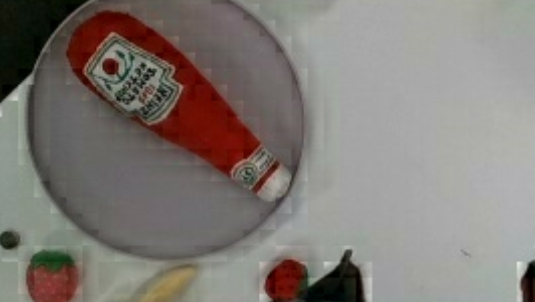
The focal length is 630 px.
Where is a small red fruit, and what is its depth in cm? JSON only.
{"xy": [286, 278], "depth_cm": 57.7}
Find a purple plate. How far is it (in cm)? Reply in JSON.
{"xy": [81, 190], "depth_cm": 57.3}
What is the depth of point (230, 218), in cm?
58.1
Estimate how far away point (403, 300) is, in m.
0.59
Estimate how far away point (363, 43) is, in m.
0.59
